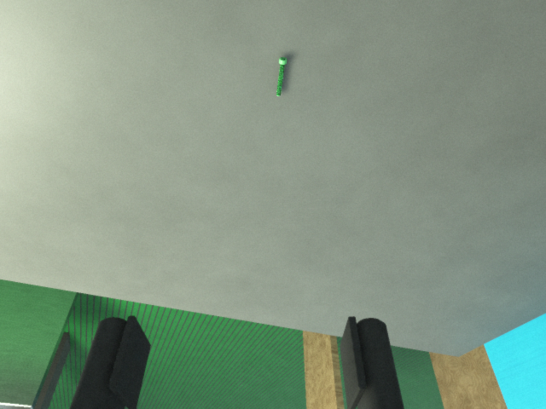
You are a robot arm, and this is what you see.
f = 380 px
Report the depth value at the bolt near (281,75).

236 millimeters.

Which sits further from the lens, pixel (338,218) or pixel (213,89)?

Pixel (338,218).

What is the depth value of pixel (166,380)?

2595 millimeters.

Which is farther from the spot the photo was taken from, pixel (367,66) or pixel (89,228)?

Pixel (89,228).

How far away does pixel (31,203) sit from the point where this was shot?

330 millimeters.

